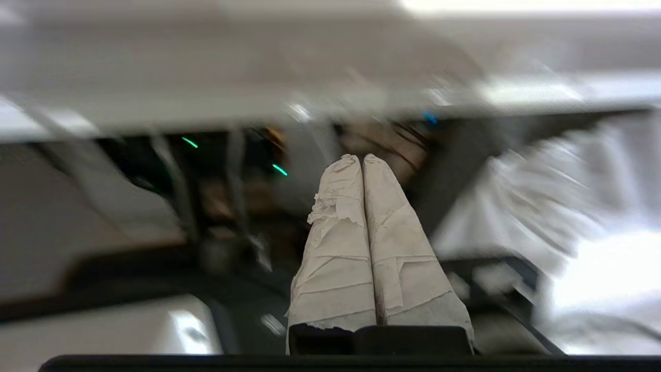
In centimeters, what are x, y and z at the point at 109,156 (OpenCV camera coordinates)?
(-43.8, -6.3, 65.3)

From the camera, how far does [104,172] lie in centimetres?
66.5

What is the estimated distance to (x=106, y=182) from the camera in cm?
68.2

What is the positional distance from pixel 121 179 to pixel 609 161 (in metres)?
0.999

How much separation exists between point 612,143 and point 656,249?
21.8 centimetres

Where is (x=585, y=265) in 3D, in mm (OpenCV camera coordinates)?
(490, 148, 623)

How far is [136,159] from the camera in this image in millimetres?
662

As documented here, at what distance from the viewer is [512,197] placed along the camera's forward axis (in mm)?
715

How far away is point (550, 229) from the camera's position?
2.171 ft

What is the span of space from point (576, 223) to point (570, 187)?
0.074m

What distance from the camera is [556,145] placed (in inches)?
27.58

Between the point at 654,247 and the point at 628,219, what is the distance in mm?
63

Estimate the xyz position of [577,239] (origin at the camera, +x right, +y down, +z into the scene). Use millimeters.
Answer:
(476, 99, 628)

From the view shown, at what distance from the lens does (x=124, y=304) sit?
0.281m

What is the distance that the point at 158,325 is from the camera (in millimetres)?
272

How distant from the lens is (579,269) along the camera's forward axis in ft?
2.055

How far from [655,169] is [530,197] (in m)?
0.230
